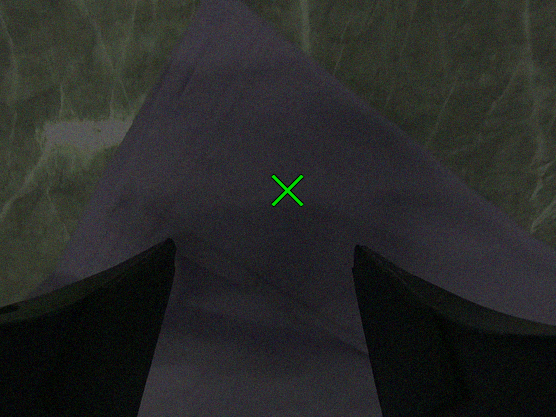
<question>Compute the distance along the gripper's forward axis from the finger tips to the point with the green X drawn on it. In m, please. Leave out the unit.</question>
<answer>0.029</answer>
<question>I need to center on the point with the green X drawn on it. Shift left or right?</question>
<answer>right</answer>
